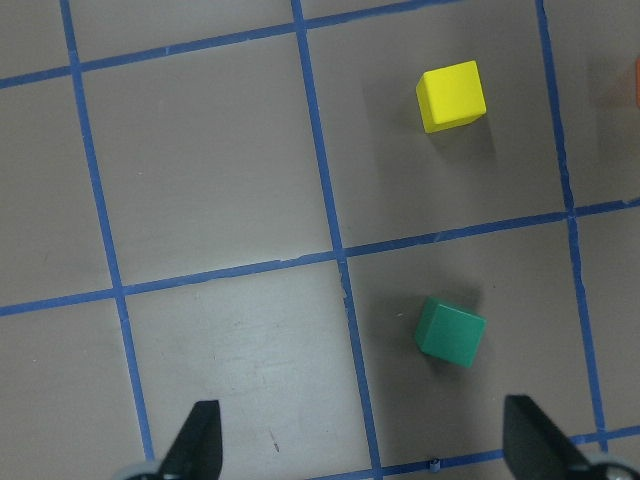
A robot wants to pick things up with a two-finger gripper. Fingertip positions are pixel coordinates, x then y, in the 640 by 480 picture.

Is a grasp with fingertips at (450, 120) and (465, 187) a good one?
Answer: No

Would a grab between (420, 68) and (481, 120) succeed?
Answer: Yes

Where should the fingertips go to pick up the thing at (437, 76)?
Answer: [[412, 126], [482, 75]]

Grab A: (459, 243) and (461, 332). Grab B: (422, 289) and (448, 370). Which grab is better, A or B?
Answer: B

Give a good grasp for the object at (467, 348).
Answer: [[439, 360], [452, 296]]

